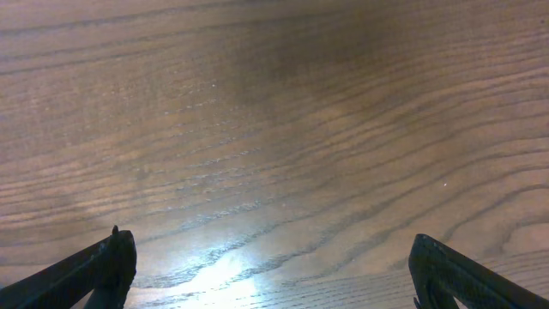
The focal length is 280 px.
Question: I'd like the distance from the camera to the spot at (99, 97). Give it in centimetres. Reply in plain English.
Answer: The z-distance from the camera to the spot at (99, 97) is 21.3 centimetres.

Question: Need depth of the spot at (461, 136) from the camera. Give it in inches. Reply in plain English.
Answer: The camera is separated from the spot at (461, 136) by 7.7 inches.

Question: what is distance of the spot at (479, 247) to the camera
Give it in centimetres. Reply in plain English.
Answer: The spot at (479, 247) has a depth from the camera of 19.7 centimetres.

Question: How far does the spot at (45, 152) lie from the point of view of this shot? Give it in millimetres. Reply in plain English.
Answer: Measured from the camera, the spot at (45, 152) is 217 millimetres away.

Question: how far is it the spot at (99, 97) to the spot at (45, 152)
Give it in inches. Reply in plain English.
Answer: Taking depth into account, the spot at (99, 97) and the spot at (45, 152) are 2.4 inches apart.

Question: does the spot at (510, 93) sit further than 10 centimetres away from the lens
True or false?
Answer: true

